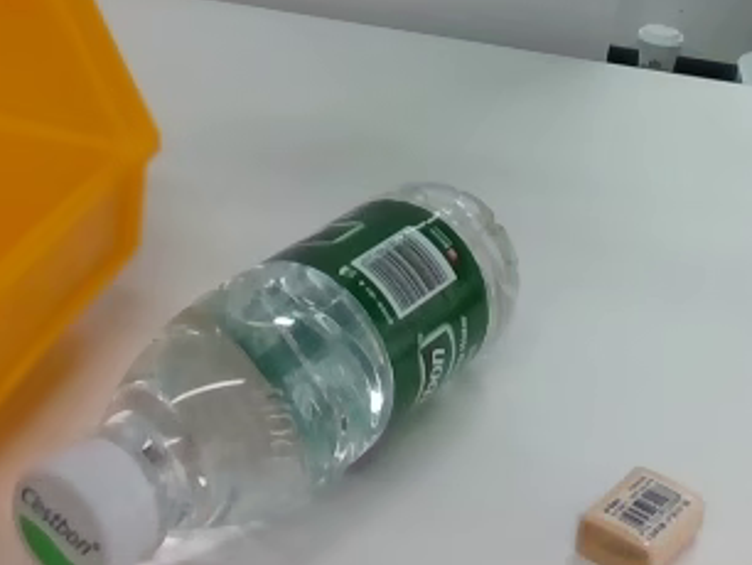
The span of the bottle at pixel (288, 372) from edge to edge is 5.8 centimeters.
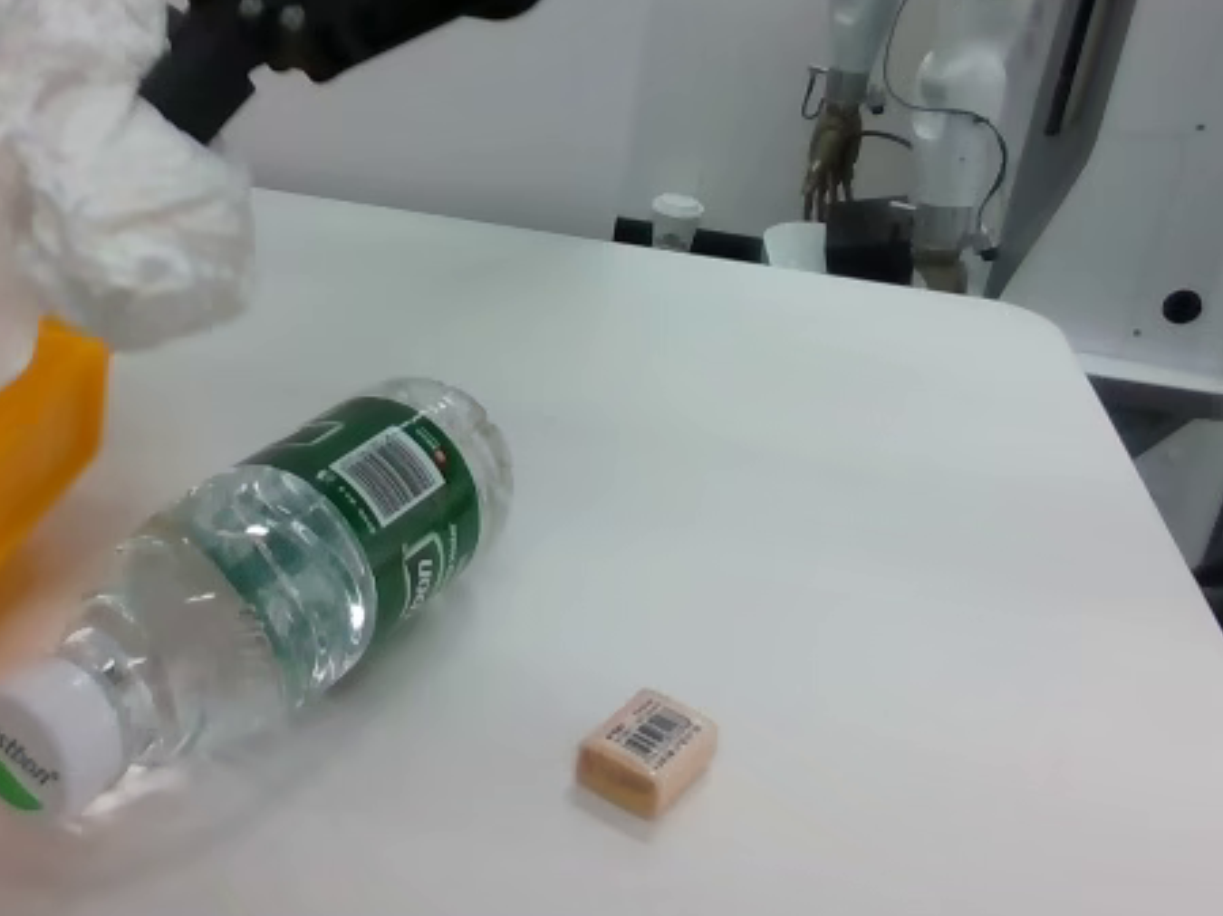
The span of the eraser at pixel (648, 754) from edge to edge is 3.1 centimeters.
